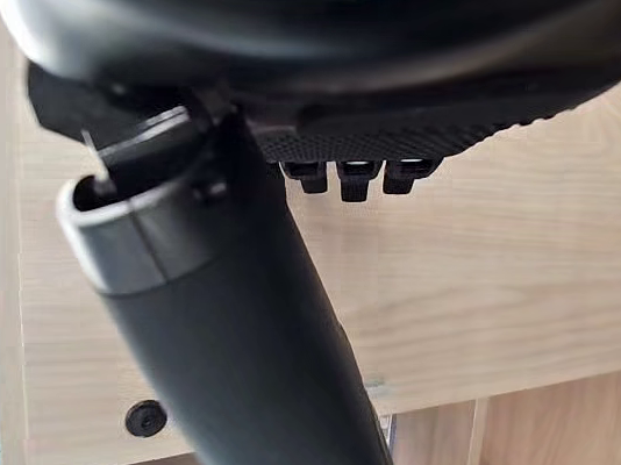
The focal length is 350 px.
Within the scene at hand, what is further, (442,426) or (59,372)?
(442,426)

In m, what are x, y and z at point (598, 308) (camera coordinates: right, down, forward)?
(0.300, 0.079, 0.361)

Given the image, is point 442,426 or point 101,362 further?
point 442,426

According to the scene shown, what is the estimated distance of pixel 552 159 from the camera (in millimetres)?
295

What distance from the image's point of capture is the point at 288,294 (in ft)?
0.210

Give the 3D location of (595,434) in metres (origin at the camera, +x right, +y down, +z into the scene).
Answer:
(0.499, 0.352, 0.597)

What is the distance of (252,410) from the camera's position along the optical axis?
0.201 ft

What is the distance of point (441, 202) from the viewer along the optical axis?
26.1 cm

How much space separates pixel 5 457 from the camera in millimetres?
185

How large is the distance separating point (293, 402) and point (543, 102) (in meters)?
0.067

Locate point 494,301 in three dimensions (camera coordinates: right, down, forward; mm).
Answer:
(161, 60, 303)

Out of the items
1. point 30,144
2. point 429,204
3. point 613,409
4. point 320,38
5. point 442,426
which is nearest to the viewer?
point 320,38

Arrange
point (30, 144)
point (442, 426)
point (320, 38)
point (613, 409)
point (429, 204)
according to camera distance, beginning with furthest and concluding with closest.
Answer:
point (613, 409) → point (442, 426) → point (429, 204) → point (30, 144) → point (320, 38)

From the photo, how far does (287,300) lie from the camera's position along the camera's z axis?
6.3 cm

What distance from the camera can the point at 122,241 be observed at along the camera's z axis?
0.053 m

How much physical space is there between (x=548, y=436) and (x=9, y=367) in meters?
0.856

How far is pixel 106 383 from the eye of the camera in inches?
7.81

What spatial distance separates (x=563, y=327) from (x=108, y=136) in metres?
0.419

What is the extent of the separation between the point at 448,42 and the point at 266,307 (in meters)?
0.049

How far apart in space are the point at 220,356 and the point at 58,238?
0.534ft

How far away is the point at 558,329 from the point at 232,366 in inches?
15.35

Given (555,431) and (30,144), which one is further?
(555,431)

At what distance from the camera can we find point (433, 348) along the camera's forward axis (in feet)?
0.936
